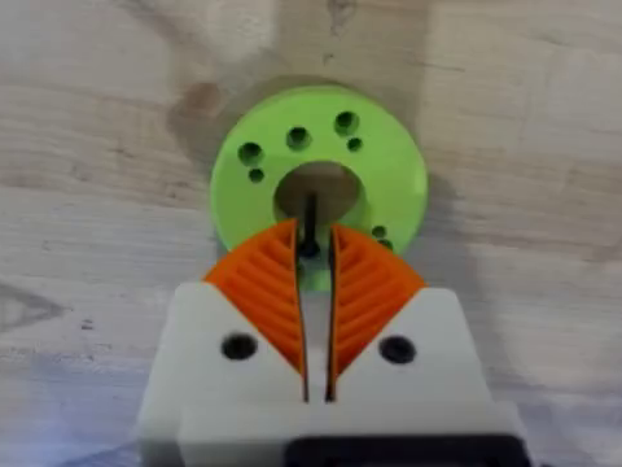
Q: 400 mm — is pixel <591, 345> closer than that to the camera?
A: yes
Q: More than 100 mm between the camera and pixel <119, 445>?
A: yes
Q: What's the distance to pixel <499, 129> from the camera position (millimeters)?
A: 202
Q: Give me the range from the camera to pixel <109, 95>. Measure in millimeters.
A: 186
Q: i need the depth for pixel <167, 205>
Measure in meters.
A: 0.210
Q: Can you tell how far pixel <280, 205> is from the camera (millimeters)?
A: 215
